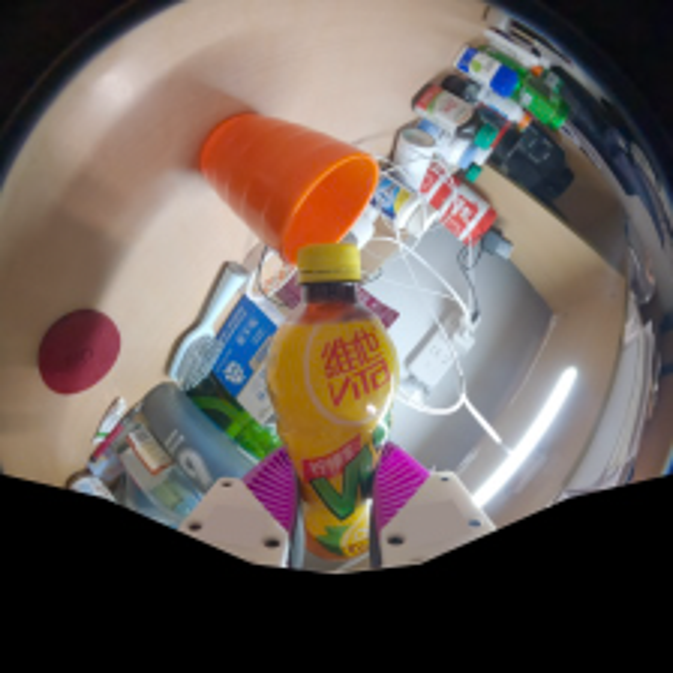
> depth of point (316, 250)
A) 0.150 m
B) 0.091 m
C) 0.246 m
B)
> What distance separates the yellow drink bottle at (334, 407) from the camera?
A) 0.151 m
B) 0.085 m
B)
> Of the two, the orange plastic cup at (298, 175) and the beige table at (136, 226), which one is farther back?
A) the orange plastic cup
B) the beige table
B)
> Camera distance of point (455, 265)?
A) 0.593 m
B) 1.092 m
A)
